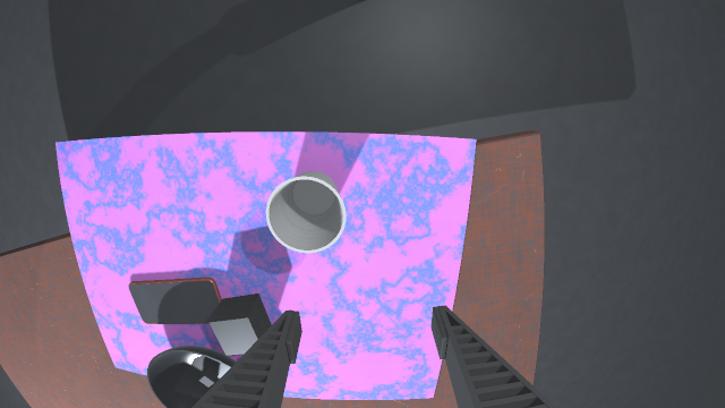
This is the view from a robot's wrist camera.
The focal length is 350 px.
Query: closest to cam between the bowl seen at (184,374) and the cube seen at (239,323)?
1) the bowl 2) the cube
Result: 2
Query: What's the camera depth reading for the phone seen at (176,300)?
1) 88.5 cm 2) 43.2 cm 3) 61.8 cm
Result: 2
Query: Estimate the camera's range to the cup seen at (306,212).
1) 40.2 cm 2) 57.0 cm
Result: 1
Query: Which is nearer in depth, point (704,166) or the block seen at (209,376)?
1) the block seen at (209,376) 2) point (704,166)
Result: 1
